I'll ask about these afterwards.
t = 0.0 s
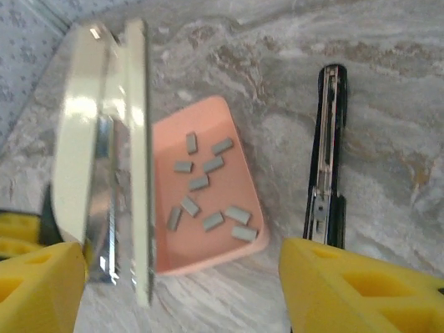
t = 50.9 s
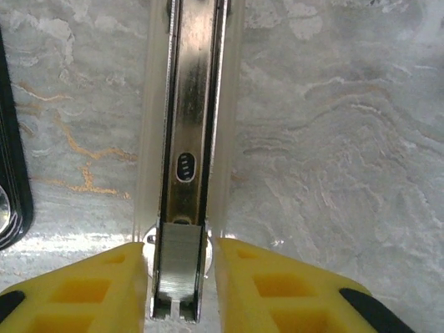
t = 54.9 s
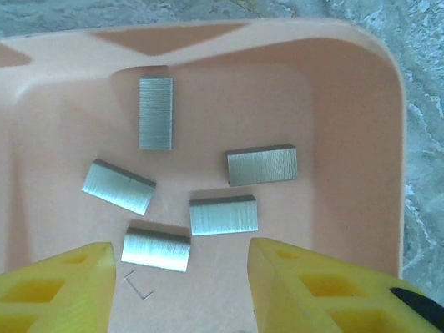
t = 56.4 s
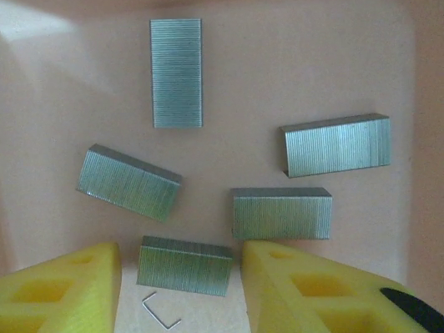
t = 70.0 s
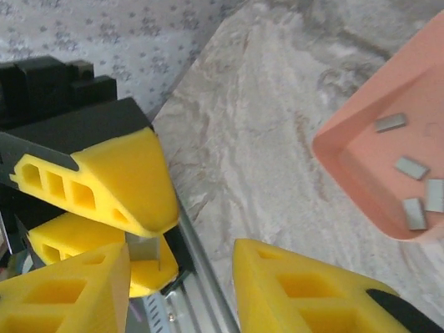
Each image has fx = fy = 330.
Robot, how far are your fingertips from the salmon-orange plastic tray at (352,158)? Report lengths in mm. Approximately 300 mm
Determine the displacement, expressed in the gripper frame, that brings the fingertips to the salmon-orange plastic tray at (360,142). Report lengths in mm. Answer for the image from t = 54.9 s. Right by 53 mm; up by 28 mm; forward by 16 mm
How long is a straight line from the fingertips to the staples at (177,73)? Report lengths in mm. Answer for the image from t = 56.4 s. Approximately 52 mm
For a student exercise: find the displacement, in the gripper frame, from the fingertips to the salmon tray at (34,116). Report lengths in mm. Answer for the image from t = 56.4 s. Left by 40 mm; up by 38 mm; forward by 13 mm
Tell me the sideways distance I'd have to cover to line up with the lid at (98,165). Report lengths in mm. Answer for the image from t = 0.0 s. Left by 41 mm
